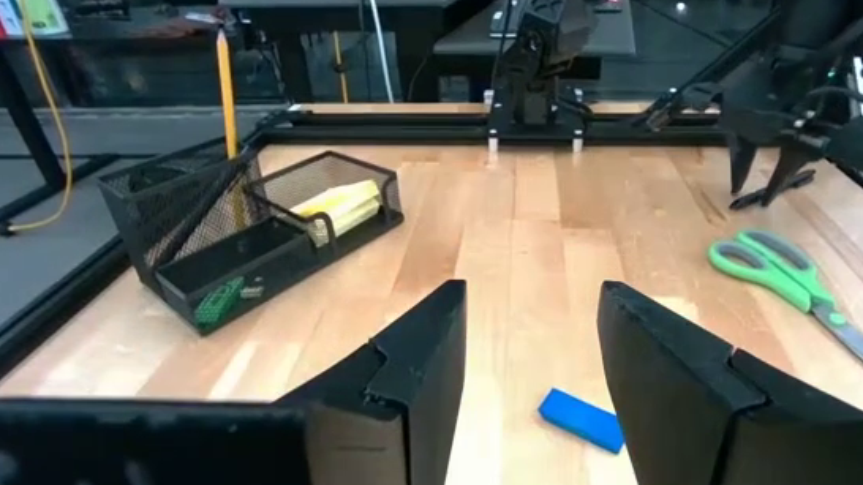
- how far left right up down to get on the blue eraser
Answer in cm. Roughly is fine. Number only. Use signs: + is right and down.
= (+4, +15)
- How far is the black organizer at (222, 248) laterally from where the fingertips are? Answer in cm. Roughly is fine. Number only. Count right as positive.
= -23
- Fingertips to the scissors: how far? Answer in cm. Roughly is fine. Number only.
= 38
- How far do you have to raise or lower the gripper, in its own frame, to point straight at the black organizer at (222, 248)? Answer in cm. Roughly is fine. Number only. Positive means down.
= +11
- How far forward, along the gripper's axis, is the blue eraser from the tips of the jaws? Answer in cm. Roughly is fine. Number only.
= 14
